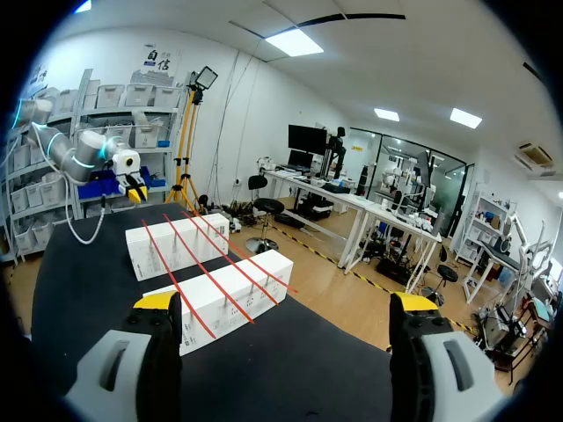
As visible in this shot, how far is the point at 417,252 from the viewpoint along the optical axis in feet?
8.824

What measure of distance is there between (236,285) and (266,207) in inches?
60.01

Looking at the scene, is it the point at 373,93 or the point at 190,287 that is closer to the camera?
the point at 190,287

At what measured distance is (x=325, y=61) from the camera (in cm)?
207.4

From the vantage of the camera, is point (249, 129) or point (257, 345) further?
point (249, 129)

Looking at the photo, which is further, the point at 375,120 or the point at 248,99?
the point at 375,120

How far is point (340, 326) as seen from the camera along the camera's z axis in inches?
45.99

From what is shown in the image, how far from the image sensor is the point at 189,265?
0.425 metres

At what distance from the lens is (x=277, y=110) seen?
308.2cm

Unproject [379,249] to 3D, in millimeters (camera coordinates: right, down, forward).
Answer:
(1369, 500, 2444)

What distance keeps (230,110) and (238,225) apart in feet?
5.688

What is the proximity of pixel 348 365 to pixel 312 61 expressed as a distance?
11.037 ft

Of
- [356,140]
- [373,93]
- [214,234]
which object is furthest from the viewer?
[356,140]

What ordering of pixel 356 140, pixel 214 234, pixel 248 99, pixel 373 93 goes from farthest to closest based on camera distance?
pixel 356 140 > pixel 373 93 > pixel 248 99 > pixel 214 234

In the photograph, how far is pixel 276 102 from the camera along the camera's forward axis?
2988mm

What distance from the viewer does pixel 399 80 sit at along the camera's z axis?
1844 millimetres

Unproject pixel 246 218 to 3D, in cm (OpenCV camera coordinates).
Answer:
(-57.7, 4.8, 267.9)

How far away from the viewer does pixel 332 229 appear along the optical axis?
3109mm

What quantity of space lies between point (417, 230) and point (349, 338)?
4.525 ft

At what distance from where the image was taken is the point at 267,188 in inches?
137.35

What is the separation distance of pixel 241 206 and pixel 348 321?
7.600 feet

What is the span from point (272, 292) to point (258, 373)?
0.542 ft

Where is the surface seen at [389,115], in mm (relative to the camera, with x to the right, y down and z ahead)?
(2542, -2456, 3572)
